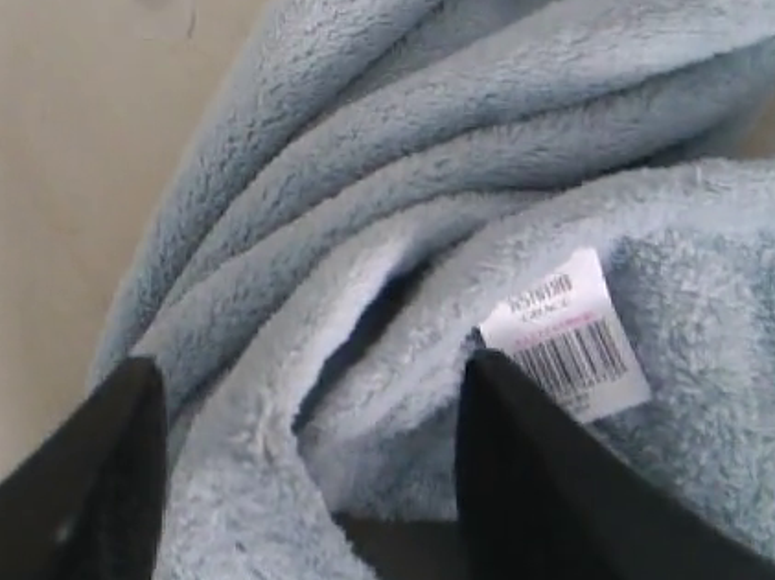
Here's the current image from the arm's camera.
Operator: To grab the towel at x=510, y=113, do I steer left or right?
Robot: Right.
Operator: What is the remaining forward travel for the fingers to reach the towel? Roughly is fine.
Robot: About 0.09 m.
